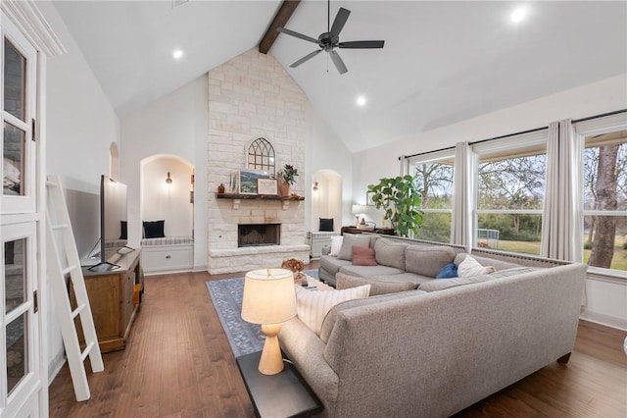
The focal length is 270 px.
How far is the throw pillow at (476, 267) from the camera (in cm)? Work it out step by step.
Endpoints: (457, 272), (494, 267)
Real size ≈ 35.8 cm
Size in pixels = √((494 - 457)² + (272 - 267)²) = 37 px
Distance = focal length · real size / size in pixels = 270 · 35.8 / 37 = 261.2 cm
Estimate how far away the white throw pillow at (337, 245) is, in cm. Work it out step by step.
Endpoints: (337, 235), (335, 256)
Real size ≈ 35.5 cm
Size in pixels = √((337 - 335)² + (256 - 235)²) = 21 px
Distance = focal length · real size / size in pixels = 270 · 35.5 / 21 = 456.4 cm
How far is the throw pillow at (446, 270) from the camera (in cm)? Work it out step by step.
Endpoints: (436, 276), (457, 275)
Real size ≈ 23.0 cm
Size in pixels = √((457 - 436)² + (276 - 275)²) = 21 px
Distance = focal length · real size / size in pixels = 270 · 23.0 / 21 = 295.7 cm
